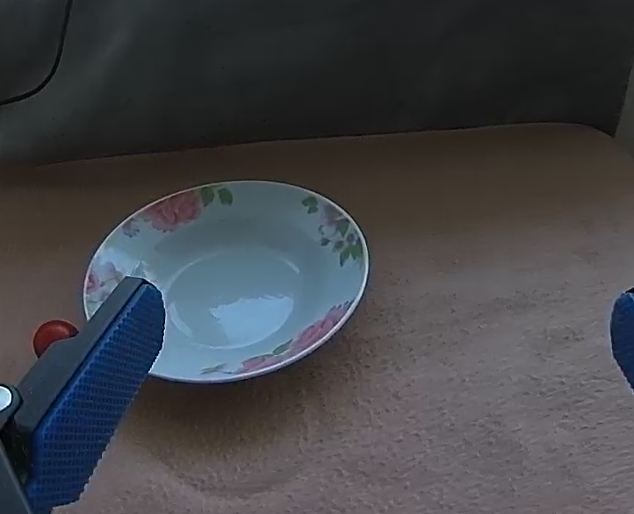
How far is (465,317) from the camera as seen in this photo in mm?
320

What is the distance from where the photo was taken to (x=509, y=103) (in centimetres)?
44.5

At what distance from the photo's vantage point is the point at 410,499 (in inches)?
9.33

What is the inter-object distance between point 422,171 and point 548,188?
0.340ft

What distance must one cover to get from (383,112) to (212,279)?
0.21 metres

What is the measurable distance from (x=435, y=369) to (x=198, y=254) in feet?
0.59

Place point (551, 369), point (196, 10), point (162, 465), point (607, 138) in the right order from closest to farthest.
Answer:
point (162, 465), point (551, 369), point (196, 10), point (607, 138)

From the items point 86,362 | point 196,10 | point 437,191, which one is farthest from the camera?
point 437,191

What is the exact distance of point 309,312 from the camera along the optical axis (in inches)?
12.52

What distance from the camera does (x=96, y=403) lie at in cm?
8.9

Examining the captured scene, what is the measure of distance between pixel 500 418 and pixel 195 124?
32.4cm

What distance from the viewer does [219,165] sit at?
44.8 centimetres

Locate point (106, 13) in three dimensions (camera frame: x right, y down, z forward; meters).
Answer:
(-0.172, -0.182, 0.374)

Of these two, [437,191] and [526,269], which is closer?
[526,269]

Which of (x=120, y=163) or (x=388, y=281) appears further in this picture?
(x=120, y=163)

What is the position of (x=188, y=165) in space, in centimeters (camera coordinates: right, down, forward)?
(-11.1, -7.5, 45.2)

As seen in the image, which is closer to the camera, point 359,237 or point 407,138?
point 359,237

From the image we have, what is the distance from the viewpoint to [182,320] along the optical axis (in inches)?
13.10

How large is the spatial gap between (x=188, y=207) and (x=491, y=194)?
231 millimetres

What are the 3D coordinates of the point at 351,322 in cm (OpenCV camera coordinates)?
(2.0, 4.0, 32.7)

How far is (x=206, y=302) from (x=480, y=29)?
0.30 meters

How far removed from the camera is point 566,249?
35.2cm

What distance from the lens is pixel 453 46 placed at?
1.330 feet
